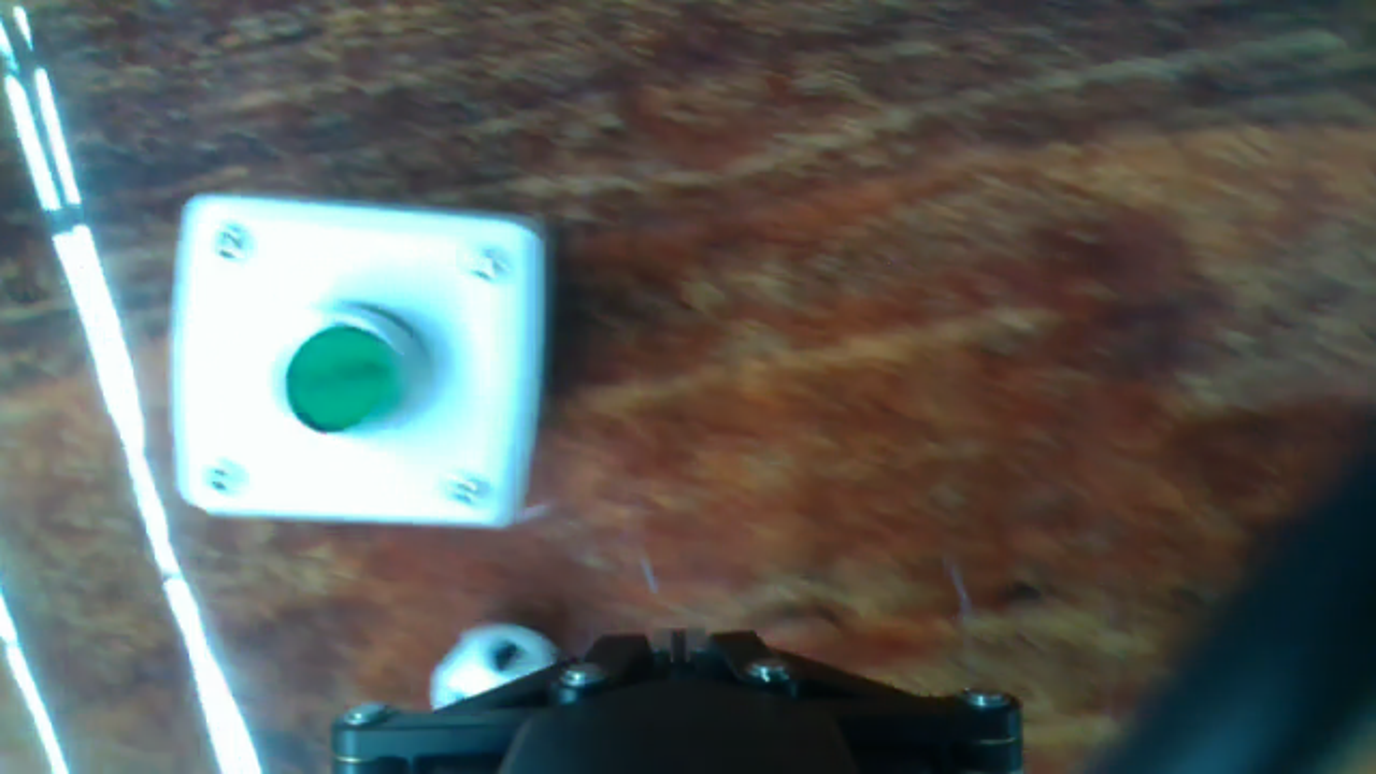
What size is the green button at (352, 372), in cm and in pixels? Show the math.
Real span ≈ 2.4 cm
Endpoints: (289, 401), (395, 353)
Span in the image = √((395 - 289)² + (401 - 353)²) = 116 px
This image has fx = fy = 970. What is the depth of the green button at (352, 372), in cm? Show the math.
Depth = focal length · real span / span in the image = 970 · 2.4 / 116 = 20.1 cm
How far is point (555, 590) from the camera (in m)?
0.30
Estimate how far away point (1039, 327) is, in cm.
30.0
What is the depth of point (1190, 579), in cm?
32.0
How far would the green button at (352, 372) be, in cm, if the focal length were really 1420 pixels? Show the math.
Depth = focal length · real span / span in the image = 1420 · 2.4 / 116 = 29.4 cm
